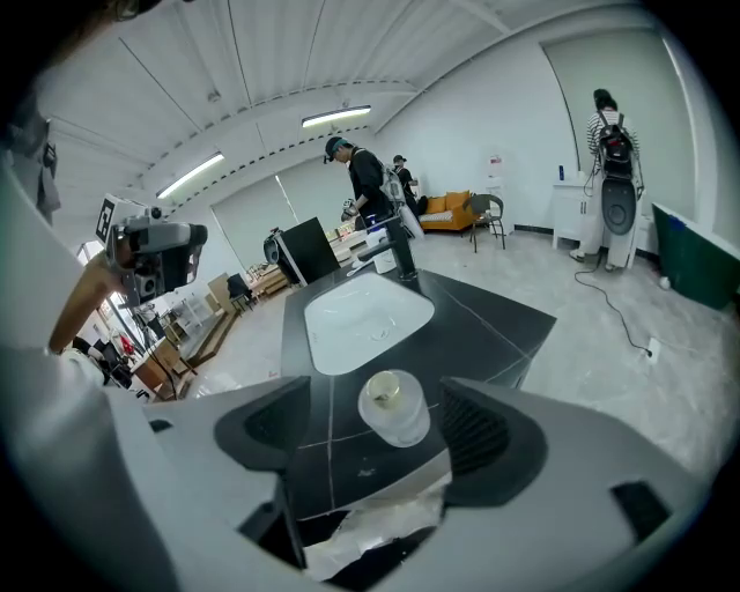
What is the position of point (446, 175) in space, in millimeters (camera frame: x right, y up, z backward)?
(1427, 2209, -2686)

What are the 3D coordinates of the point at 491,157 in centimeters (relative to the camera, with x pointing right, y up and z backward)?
(163.9, 183.7, -168.1)

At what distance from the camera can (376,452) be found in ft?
0.559

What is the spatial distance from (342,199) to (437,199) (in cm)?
236.8

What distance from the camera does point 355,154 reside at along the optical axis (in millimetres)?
1296

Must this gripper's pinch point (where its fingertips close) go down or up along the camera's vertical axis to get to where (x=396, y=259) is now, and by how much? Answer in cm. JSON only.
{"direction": "up", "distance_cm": 16.0}

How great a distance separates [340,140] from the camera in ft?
4.291

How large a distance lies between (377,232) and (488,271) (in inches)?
63.31

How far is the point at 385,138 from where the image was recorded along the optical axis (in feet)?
10.913

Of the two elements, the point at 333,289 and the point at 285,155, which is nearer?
the point at 333,289

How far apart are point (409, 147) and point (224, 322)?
17.696 ft

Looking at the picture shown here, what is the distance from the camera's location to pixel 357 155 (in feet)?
4.200

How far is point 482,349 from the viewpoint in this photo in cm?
23.6

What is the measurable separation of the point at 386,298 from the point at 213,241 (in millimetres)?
4745

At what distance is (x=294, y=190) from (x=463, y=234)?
3.794 m

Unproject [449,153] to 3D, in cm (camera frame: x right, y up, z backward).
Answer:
(138.1, 245.6, -236.9)

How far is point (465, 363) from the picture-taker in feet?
0.755

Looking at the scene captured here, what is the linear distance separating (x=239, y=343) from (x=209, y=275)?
2450mm

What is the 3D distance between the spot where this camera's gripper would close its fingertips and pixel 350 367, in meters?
0.223

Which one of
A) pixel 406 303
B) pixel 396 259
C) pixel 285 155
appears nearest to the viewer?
pixel 406 303

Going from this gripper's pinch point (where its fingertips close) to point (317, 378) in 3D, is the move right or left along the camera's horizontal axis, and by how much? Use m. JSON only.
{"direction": "left", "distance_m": 0.092}

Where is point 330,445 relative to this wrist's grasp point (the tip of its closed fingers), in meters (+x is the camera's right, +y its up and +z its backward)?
(-0.047, -0.153, -0.085)

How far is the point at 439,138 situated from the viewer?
7.588 feet

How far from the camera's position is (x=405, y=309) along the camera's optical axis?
42.0 centimetres

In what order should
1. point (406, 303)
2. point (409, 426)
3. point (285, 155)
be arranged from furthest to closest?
point (285, 155) → point (406, 303) → point (409, 426)

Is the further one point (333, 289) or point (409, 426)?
point (333, 289)

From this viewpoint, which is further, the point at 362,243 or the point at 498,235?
the point at 362,243
